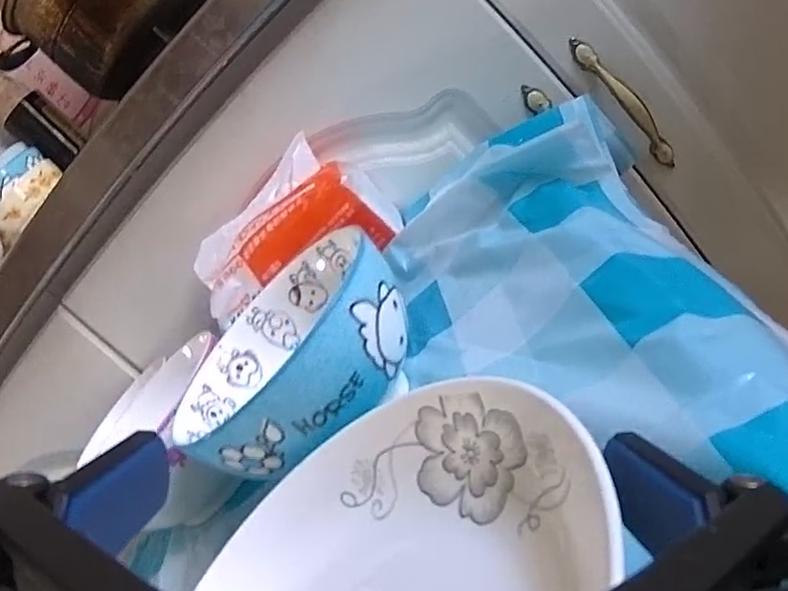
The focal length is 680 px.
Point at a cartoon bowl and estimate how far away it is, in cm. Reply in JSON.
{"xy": [311, 355], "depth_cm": 22.8}
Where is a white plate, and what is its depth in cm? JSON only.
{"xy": [469, 502], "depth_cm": 15.6}
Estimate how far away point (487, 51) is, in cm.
46.3
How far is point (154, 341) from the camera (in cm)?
52.1
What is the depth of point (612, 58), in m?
0.469
